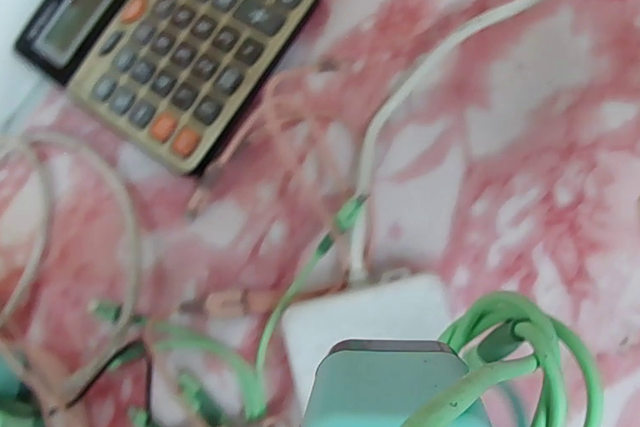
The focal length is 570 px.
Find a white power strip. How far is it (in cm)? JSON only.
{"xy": [408, 308], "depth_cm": 25.6}
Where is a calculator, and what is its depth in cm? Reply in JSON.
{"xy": [165, 26], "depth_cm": 33.5}
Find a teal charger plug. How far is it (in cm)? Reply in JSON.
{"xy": [370, 386], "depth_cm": 7.5}
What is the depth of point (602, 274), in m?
0.277
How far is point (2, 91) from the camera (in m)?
0.360
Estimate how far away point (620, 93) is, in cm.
30.5
